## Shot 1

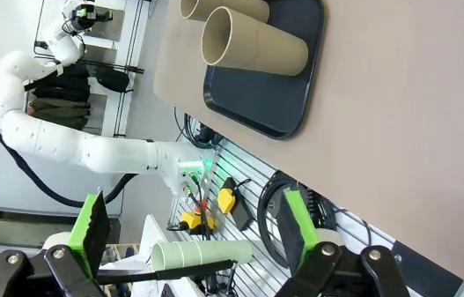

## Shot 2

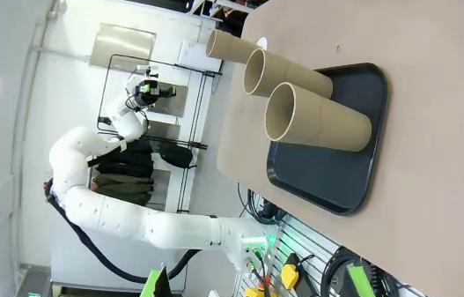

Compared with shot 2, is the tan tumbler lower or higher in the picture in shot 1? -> Higher
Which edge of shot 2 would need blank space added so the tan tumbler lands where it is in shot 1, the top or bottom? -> Bottom
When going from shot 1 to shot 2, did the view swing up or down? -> Up
